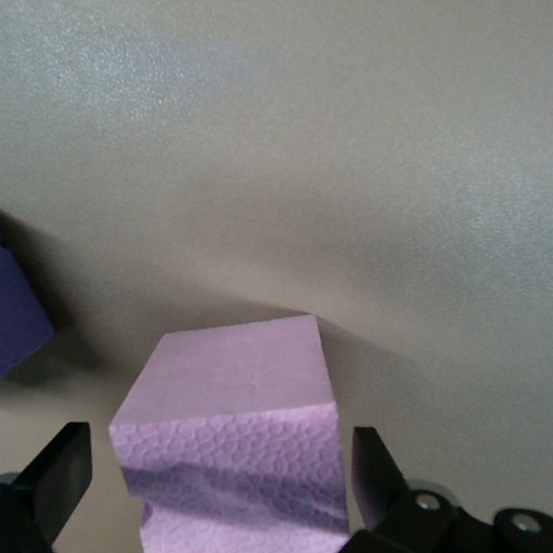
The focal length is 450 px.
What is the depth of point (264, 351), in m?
0.14
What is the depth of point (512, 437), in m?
0.18
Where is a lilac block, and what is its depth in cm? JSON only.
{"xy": [225, 429], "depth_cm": 11.4}
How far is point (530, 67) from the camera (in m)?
0.14
